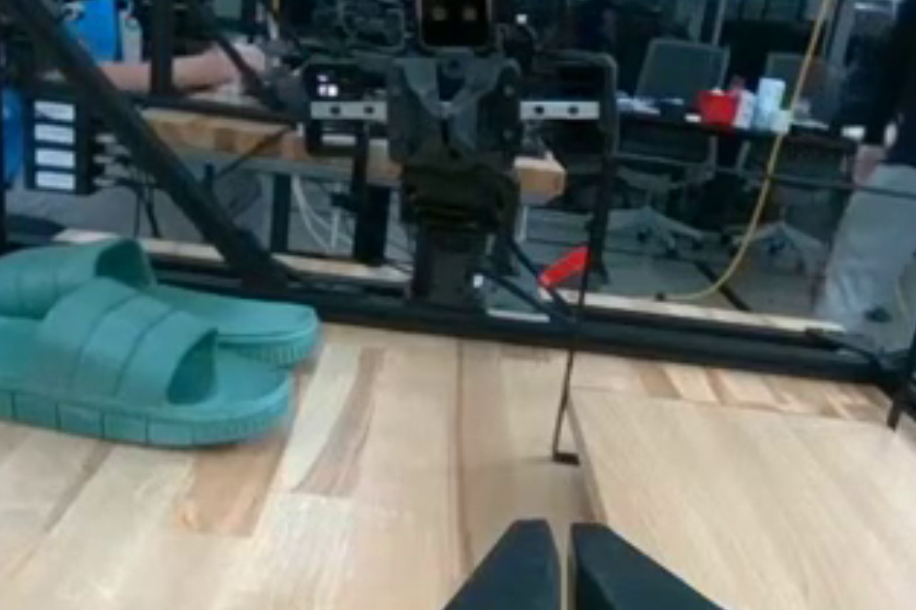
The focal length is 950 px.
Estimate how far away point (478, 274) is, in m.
0.745
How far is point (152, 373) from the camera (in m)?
0.498
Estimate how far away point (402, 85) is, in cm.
54.9
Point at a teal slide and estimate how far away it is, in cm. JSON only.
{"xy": [15, 289], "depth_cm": 59.6}
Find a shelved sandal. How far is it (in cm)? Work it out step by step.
Location: (111, 370)
Opposite edges: (49, 425), (74, 288)
Span in the image = sqrt((74 - 49)**2 + (425 - 288)**2) = 139 px
Real span ~ 7.7 cm
Distance from the camera = focal length * real span / span in the image = 950 * 7.7 / 139 = 52.6 cm
